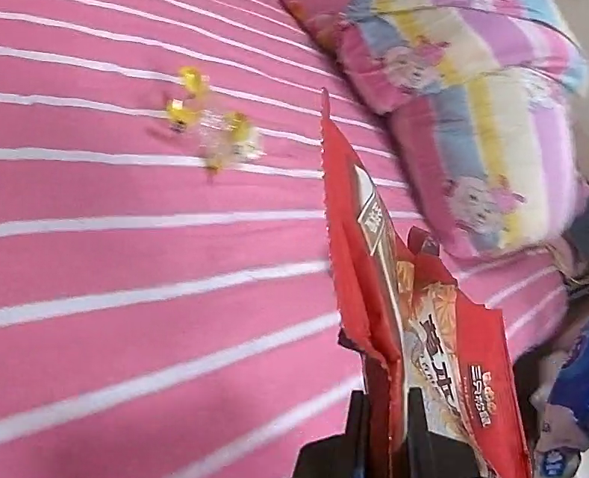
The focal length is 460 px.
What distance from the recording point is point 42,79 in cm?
37.1

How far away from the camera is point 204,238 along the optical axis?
0.41 m

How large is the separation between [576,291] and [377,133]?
1.00 m

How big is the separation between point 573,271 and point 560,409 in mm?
1447

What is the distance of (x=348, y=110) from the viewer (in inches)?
32.60

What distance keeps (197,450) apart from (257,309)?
0.480ft

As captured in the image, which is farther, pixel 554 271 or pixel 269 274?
pixel 554 271

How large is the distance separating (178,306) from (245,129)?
22.5 cm

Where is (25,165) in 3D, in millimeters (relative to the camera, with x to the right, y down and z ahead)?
(-215, -62, 317)

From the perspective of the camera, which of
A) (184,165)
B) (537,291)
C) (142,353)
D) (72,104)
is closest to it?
(142,353)

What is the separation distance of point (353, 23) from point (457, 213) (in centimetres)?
40.9

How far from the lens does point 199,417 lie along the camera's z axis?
0.30 m

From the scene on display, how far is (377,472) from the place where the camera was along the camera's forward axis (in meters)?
0.09

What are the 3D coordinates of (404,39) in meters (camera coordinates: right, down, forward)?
(0.178, -0.356, 0.739)

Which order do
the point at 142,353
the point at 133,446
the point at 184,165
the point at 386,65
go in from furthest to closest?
the point at 386,65, the point at 184,165, the point at 142,353, the point at 133,446

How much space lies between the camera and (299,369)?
0.39m

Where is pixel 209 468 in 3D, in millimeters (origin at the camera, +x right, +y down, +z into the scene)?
(-64, 154, 285)

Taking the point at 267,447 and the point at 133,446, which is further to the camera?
the point at 267,447

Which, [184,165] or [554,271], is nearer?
[184,165]

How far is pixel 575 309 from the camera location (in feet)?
4.05

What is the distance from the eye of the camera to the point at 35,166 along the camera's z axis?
32.3cm

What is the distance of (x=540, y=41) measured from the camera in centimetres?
68.8

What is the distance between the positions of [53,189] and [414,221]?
1.923 ft
